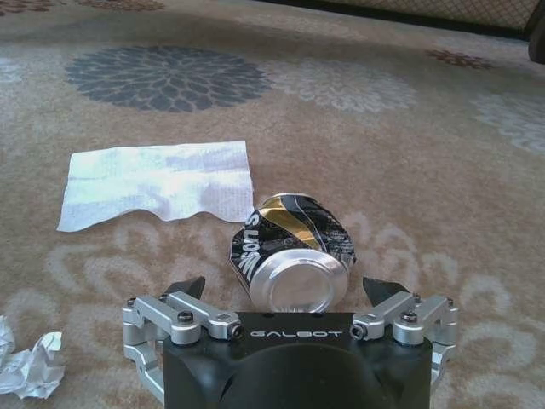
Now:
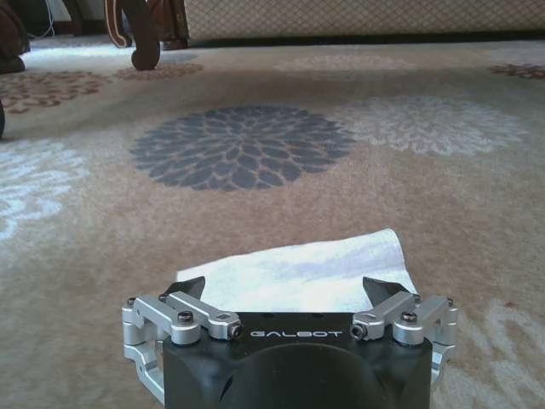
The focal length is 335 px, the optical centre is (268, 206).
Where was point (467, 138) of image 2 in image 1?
[367, 100]
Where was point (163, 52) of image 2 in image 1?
out of view
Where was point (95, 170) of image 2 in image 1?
[27, 78]
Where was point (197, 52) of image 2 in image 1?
out of view
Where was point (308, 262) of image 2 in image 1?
[176, 157]
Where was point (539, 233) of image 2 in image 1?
[372, 167]
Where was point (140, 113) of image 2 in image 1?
[85, 38]
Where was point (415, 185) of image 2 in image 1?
[300, 126]
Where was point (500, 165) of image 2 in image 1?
[377, 122]
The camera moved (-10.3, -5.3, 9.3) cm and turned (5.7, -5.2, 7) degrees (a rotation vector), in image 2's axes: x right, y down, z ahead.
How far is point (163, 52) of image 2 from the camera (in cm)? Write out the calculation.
Match in image 1: out of view, so can't triangulate
Estimated depth: about 152.2 cm
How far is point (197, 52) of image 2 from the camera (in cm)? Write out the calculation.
Match in image 1: out of view, so can't triangulate
Estimated depth: about 148.3 cm
